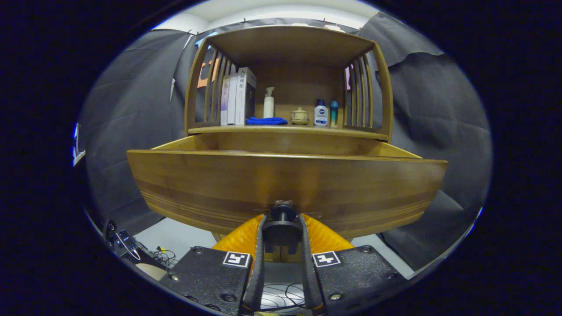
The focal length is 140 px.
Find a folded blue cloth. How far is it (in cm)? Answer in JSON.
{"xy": [266, 120], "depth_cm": 49.9}
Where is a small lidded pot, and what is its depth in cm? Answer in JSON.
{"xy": [300, 116], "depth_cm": 54.8}
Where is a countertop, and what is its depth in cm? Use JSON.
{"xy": [287, 129], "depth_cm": 30.0}
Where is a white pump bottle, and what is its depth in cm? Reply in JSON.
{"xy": [268, 102], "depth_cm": 56.5}
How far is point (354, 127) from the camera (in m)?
0.500
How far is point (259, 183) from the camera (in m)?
0.133
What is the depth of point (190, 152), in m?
0.127
